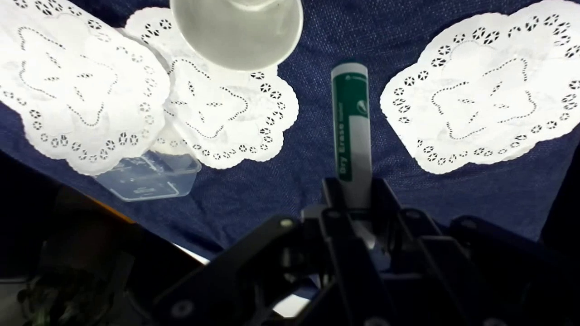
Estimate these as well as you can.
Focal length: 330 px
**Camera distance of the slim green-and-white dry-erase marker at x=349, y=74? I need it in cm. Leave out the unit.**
17.0

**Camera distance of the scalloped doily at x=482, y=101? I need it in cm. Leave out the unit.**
40.3

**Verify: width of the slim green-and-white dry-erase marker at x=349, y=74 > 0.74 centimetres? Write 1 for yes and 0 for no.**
1

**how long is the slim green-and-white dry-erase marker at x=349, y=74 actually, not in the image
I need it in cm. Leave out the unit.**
7.5

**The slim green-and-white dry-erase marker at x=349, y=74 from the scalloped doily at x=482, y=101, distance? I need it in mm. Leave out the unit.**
308

